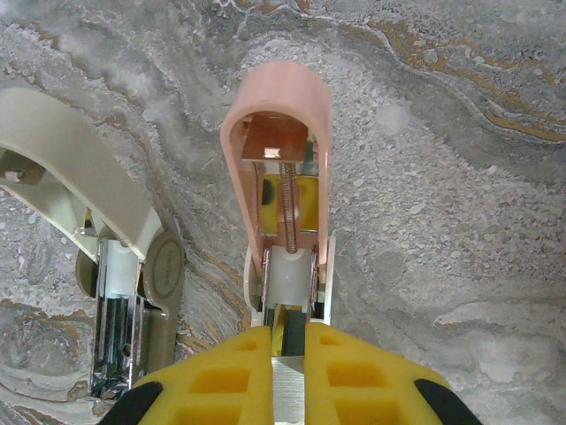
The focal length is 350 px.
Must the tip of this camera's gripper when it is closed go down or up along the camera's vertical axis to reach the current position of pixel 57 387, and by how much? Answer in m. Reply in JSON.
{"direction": "down", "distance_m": 0.034}

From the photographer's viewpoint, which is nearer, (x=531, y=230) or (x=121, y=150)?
(x=531, y=230)

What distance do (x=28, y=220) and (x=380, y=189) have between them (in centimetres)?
14.7

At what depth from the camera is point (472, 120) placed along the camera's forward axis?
125mm

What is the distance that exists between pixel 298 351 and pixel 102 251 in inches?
2.87

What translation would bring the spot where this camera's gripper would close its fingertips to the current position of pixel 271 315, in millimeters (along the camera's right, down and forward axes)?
(-5, -3, 15)

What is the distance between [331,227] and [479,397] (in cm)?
7.5

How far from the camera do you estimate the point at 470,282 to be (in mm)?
119

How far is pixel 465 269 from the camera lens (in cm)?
12.0

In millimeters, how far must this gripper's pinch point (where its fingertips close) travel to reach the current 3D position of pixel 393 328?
47

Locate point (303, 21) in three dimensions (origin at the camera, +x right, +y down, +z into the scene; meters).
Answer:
(0.008, -0.078, 0.140)

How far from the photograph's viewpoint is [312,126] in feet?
0.219

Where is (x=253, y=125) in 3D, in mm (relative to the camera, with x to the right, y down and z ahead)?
(-7, -19, 75)

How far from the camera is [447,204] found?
4.85 inches

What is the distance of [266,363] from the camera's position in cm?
7.1

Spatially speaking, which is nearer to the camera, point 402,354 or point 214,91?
point 402,354

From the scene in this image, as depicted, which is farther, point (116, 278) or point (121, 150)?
point (121, 150)

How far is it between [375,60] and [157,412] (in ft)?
0.434

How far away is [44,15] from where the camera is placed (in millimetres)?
159

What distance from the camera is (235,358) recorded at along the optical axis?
0.073 meters

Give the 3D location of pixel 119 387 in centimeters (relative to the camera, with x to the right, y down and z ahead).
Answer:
(-5.4, 5.8, 11.3)

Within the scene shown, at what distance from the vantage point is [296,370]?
115 mm

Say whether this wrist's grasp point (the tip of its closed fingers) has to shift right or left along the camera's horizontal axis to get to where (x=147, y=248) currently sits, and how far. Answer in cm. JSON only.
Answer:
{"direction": "left", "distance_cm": 4.5}

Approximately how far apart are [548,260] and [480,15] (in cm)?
9.3
